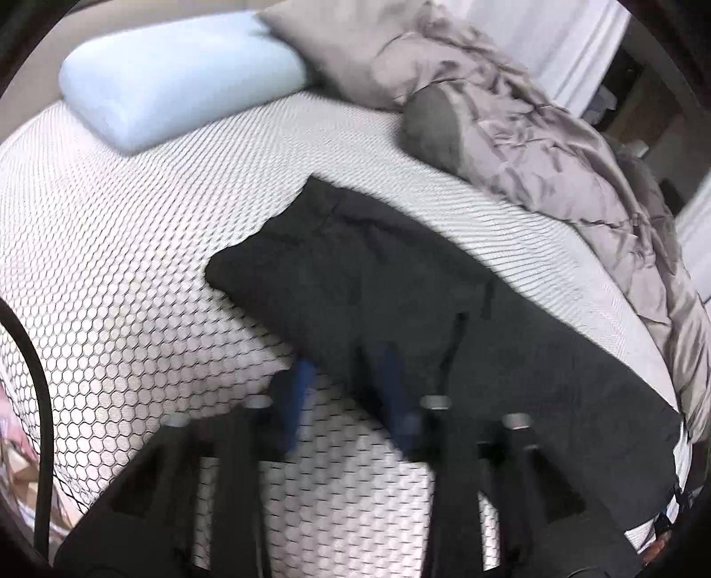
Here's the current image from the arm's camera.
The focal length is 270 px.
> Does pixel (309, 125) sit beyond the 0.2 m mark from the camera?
yes
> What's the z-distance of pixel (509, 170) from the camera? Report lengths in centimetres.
40.3 cm
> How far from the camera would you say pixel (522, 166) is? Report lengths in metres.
0.408 m
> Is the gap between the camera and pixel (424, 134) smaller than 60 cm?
yes
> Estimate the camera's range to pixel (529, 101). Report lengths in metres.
0.492 m
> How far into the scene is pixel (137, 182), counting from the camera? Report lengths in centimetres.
22.7 cm
